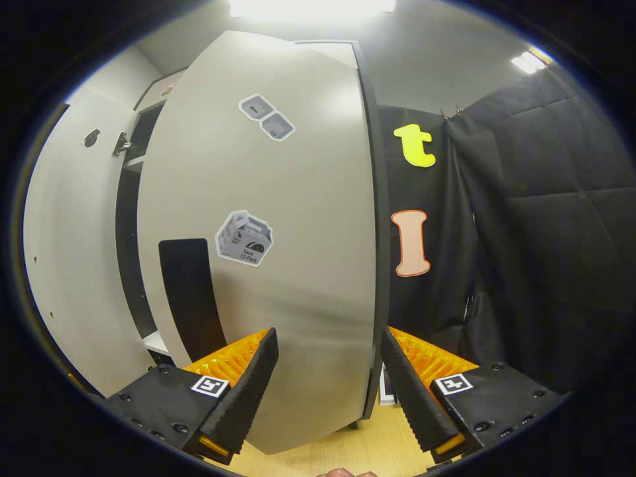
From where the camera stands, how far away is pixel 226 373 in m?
0.077

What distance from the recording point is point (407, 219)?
801 mm

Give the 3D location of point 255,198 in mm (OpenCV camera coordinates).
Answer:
(-71, -51, 227)

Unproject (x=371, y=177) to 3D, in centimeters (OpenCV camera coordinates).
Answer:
(6.8, -9.0, 25.8)

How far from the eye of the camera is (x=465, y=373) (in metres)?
0.056

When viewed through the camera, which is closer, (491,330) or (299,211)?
(299,211)

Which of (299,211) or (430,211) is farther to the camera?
(430,211)

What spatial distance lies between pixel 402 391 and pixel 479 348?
0.995m

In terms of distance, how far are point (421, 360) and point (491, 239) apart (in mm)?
891

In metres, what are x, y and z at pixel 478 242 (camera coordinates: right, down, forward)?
(0.729, 0.018, 0.759)

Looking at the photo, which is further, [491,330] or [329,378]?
[491,330]

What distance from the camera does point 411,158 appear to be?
2.780 feet

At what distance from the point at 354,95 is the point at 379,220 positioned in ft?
0.733

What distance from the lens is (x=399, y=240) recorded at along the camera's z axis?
79.0 centimetres

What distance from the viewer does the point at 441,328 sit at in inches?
30.16

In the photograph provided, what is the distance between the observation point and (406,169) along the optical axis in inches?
32.91

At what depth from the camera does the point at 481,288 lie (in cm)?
72.4

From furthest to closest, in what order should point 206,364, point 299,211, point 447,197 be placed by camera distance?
point 447,197 → point 299,211 → point 206,364

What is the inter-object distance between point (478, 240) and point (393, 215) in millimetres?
443

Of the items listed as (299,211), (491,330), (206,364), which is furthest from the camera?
(491,330)

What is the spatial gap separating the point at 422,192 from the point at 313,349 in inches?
33.18

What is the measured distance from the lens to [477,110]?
61.0 cm

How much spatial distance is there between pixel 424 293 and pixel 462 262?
0.243 metres
